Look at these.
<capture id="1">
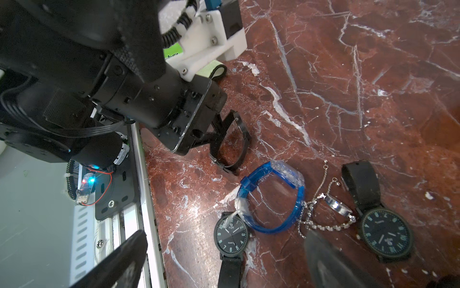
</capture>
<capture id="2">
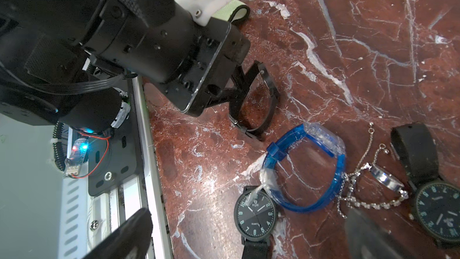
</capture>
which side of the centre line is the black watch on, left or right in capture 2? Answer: Right
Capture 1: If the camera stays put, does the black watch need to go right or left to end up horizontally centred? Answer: Left
